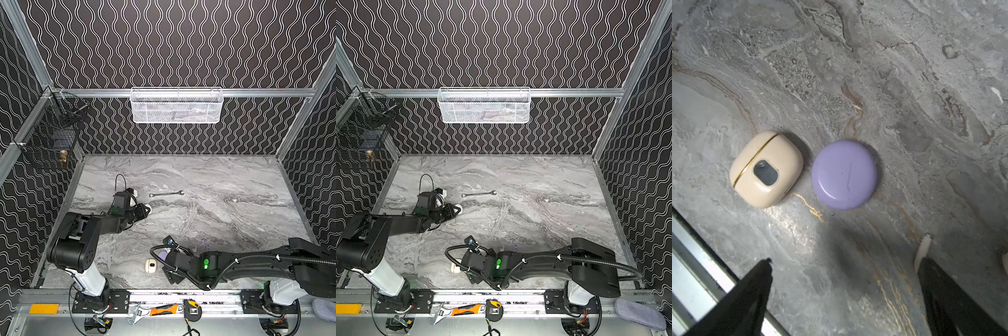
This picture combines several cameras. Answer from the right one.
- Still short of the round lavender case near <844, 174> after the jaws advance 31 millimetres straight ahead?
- yes
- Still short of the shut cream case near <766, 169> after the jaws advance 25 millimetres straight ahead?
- yes
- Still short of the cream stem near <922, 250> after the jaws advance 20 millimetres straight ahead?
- yes
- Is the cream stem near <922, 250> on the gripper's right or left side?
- right
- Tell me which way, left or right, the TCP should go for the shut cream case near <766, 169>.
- left
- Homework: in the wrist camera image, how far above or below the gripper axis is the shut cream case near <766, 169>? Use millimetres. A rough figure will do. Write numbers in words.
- twenty-two millimetres up
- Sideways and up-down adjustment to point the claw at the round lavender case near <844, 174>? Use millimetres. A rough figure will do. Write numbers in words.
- one millimetre to the right; twenty-one millimetres up
